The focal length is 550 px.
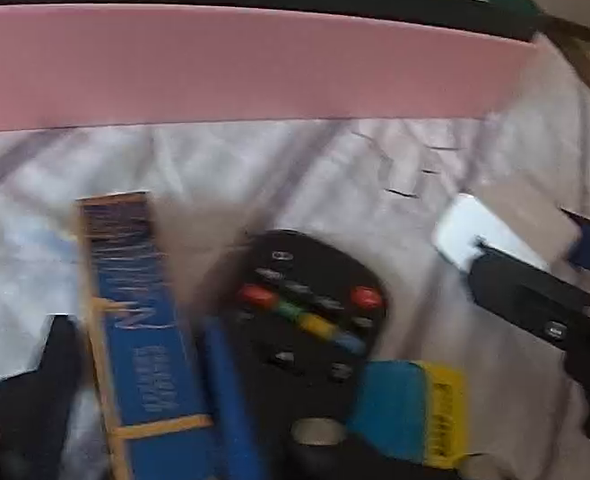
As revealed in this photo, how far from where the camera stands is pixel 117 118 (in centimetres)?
16.0

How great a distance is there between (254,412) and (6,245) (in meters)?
0.080

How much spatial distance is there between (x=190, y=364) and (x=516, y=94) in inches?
9.44

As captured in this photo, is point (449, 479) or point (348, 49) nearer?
point (449, 479)

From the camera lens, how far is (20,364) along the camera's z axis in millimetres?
113

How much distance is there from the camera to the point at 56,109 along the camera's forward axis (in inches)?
5.72

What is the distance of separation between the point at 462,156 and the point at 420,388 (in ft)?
0.382

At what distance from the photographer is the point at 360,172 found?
194 mm

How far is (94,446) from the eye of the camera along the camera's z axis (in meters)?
0.112

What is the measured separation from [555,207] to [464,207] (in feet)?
0.171

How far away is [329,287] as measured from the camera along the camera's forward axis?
0.502ft

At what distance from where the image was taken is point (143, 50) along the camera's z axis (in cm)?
14.1

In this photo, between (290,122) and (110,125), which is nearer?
(110,125)

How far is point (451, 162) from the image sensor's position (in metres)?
0.218

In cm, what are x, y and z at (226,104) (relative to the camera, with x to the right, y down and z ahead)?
(-2.1, -4.3, 17.3)

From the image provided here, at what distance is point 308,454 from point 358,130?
0.147m

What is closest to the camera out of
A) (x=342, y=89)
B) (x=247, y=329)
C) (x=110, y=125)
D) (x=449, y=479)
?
(x=449, y=479)

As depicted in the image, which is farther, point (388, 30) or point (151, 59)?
point (388, 30)

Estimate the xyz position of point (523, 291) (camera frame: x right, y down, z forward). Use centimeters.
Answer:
(7.0, 1.6, 15.8)

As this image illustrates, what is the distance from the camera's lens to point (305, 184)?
180 mm

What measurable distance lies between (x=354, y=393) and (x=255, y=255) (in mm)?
46

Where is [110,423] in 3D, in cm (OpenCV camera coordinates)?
(-3.2, 3.5, 9.5)

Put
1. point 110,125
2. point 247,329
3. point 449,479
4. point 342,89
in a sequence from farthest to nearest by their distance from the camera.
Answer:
point 342,89 > point 110,125 > point 247,329 > point 449,479
